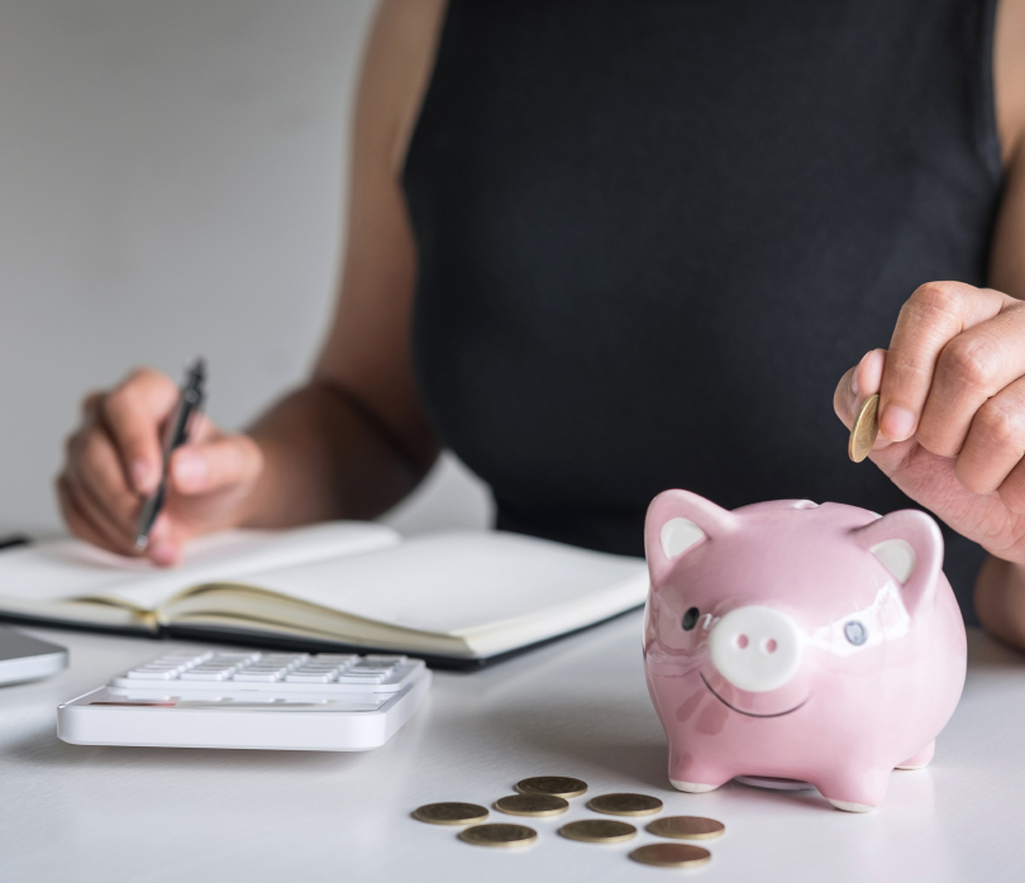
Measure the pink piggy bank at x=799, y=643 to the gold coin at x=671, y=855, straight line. The pink piggy bank at x=799, y=643 and the gold coin at x=671, y=855 are 68mm apart.
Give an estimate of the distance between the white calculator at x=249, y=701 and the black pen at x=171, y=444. The segment joining the white calculator at x=249, y=701 and the black pen at x=171, y=444 has a length of 325mm.
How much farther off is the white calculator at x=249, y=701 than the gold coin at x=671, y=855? The depth of the white calculator at x=249, y=701 exceeds that of the gold coin at x=671, y=855 by 70mm.
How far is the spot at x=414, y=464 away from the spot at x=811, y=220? The spot at x=414, y=464 and the spot at x=811, y=220 are 385mm apart.
